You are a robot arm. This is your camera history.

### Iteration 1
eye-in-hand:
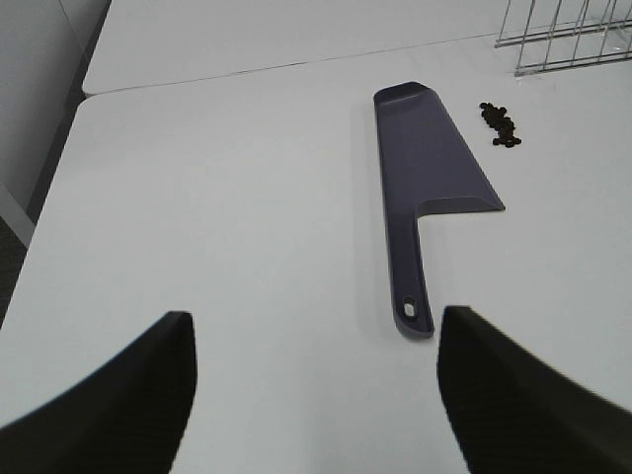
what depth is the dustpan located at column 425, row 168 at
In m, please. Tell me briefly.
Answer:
0.496 m or so.
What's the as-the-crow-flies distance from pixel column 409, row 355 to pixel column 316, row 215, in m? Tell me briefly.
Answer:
It comes to 0.162 m.
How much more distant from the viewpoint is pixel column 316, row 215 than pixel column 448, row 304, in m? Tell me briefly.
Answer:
The gap is 0.076 m.

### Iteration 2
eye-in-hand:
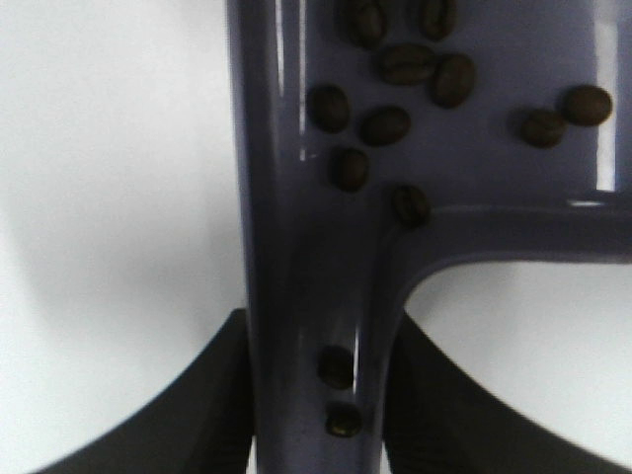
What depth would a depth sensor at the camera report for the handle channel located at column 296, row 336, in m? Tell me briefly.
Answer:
About 0.124 m from the camera.
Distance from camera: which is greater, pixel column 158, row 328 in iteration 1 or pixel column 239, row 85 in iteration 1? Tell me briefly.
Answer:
Pixel column 239, row 85 in iteration 1, it's more distant.
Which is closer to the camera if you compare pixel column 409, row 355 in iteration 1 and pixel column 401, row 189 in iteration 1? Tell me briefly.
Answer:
Pixel column 409, row 355 in iteration 1 is nearer the lens.
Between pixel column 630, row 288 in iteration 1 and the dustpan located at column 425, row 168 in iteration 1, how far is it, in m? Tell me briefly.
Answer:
0.204 m
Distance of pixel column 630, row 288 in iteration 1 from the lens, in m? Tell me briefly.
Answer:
0.392 m from the camera.
